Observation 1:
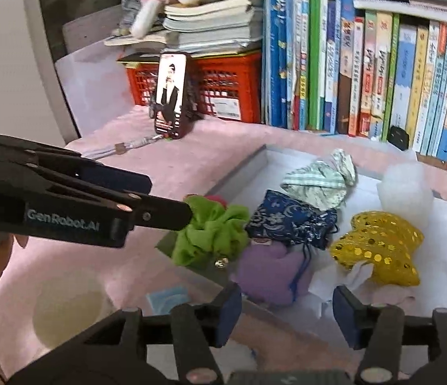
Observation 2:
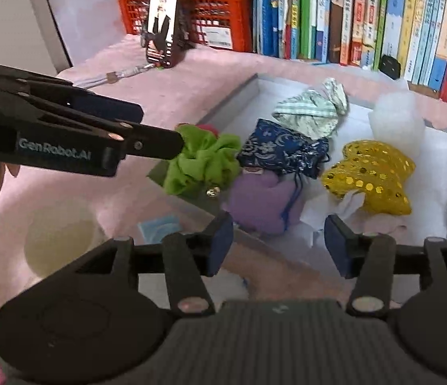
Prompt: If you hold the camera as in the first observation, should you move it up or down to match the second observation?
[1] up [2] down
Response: 2

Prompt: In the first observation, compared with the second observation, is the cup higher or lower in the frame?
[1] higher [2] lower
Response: 2

